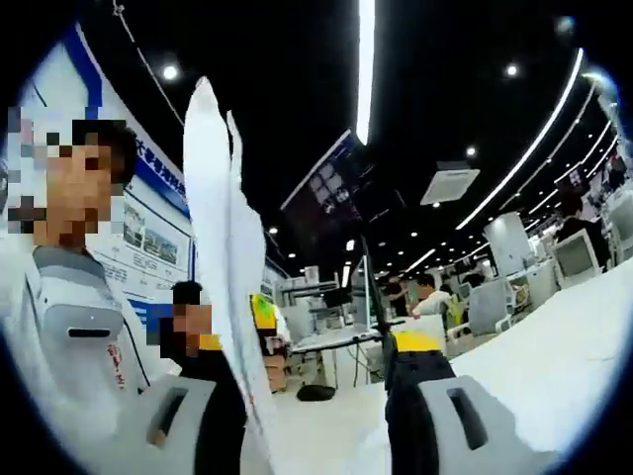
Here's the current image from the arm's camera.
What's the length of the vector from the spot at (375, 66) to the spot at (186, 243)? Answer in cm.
It comes to 242.6 centimetres.

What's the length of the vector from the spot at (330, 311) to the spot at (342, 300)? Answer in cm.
It comes to 39.8 centimetres.

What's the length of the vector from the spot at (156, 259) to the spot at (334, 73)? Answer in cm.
It comes to 237.9 centimetres.

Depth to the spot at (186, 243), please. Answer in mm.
1870 millimetres, roughly.

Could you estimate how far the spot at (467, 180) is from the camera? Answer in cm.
Somewhere near 264.9 centimetres.

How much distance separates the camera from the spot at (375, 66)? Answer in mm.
Roughly 1200 millimetres from the viewpoint.

